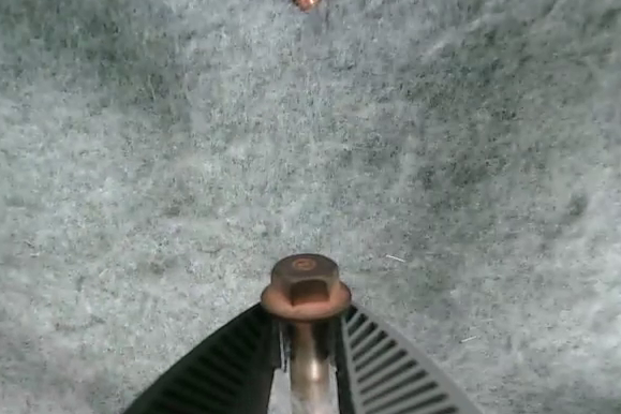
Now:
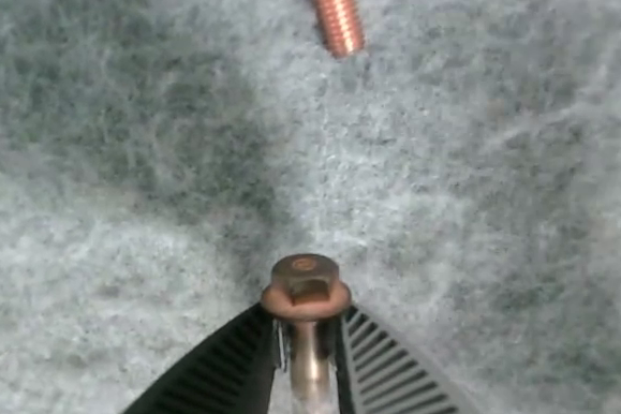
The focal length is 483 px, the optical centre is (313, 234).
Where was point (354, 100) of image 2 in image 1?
[322, 39]
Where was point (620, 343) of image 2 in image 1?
[558, 198]
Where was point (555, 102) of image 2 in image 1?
[469, 16]
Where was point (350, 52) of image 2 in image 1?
[312, 4]
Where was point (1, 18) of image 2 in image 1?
[72, 22]
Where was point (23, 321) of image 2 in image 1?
[116, 241]
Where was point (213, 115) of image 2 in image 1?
[225, 67]
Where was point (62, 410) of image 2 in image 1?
[152, 306]
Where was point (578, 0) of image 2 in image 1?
out of view
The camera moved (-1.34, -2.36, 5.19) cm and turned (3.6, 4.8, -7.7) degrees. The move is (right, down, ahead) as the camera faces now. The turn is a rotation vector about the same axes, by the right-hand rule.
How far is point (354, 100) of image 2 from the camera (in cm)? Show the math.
In image 1: (322, 39)
Lens distortion: small
With the camera's turn undone = (322, 39) rotated by (-3.6, -4.8, 7.7) degrees = (305, 74)
Shift in x = 305 − 354 = -49 px
Pixels from centre = 305 − 313 = -8 px
Depth = (focal length × move right − pixels from centre × move ahead) ÷ shift = (483 × (-1.34) − (-8) × 5.19) ÷ (-49) = (-647.22 − (-41.52)) ÷ (-49) = -605.7 ÷ (-49) = 12.4 cm
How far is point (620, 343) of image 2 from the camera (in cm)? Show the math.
In image 1: (558, 198)
Lens distortion: small
With the camera's turn undone = (558, 198) rotated by (-3.6, -4.8, 7.7) degrees = (510, 258)
Shift in x = 510 − 620 = -110 px
Pixels from centre = 510 − 313 = 197 px
Depth = (focal length × move right − pixels from centre × move ahead) ÷ shift = (483 × (-1.34) − 197 × 5.19) ÷ (-110) = (-647.22 − 1022.43) ÷ (-110) = -1669.65 ÷ (-110) = 15.2 cm
